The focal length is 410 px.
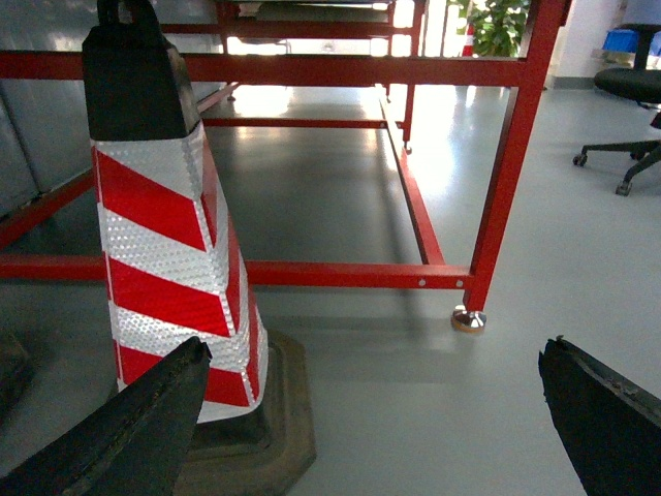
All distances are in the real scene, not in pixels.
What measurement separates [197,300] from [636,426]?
0.522 m

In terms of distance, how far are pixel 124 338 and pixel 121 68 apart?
0.332 meters

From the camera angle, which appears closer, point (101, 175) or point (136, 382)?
point (136, 382)

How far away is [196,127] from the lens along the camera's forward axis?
19.31 inches

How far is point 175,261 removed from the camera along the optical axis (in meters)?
0.511

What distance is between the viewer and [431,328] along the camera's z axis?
3.113 ft

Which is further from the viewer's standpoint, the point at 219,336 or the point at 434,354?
the point at 434,354

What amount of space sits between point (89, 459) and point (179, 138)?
449 millimetres

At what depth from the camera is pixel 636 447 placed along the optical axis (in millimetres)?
74

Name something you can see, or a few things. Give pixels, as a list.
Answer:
- office chair (630, 93)

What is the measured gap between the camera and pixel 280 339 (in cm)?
86.5

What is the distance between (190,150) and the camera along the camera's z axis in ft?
1.551

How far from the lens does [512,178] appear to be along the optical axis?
2.418ft

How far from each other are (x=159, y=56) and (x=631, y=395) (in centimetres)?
48.7

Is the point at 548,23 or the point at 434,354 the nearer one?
the point at 548,23

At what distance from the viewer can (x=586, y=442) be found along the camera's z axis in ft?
0.282

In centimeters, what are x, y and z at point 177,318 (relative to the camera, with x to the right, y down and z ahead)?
(-21.2, 8.2, 54.4)

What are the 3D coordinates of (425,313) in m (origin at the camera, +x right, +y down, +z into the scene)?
(0.208, 0.137, 0.992)
